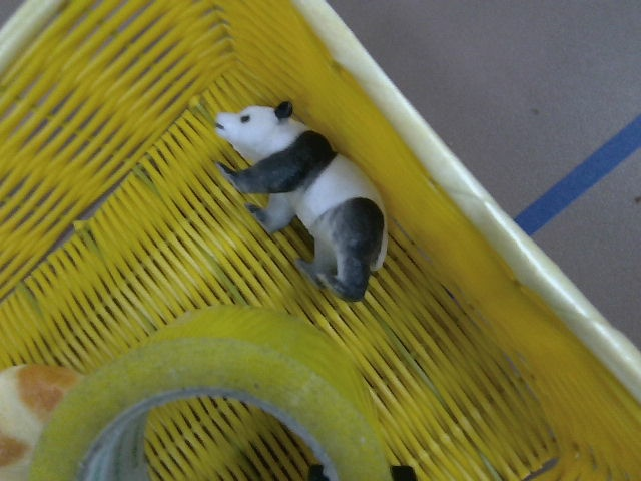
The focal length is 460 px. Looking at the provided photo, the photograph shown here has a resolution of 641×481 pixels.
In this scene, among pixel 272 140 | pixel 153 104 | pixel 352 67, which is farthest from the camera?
pixel 153 104

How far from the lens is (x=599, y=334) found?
129mm

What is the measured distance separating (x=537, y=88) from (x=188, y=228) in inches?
7.30

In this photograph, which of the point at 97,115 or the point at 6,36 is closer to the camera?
the point at 6,36

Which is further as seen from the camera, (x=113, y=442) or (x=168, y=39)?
(x=168, y=39)

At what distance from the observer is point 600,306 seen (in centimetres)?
21.1

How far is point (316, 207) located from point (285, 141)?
0.106ft

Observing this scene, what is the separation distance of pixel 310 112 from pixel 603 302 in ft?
0.52

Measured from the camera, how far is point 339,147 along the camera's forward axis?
21.2 centimetres

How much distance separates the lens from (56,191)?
223 mm

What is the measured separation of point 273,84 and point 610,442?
0.20 meters

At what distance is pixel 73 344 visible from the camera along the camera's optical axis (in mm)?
248

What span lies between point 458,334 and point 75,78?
0.20 metres

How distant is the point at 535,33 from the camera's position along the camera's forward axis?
0.723 ft

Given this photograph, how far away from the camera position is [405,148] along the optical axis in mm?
157

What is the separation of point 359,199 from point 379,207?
0.037 feet

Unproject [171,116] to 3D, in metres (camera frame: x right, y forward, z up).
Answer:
(-0.077, 0.237, 0.063)

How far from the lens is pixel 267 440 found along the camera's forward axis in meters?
0.22

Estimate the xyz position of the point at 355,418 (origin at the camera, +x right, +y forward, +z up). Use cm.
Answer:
(0.8, 10.4, -4.1)

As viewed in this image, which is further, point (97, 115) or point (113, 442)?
point (97, 115)

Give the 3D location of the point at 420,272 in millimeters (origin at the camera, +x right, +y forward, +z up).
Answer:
(47, 220, -16)

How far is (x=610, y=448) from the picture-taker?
17.3cm

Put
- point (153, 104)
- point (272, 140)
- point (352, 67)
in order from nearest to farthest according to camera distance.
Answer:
point (352, 67) < point (272, 140) < point (153, 104)
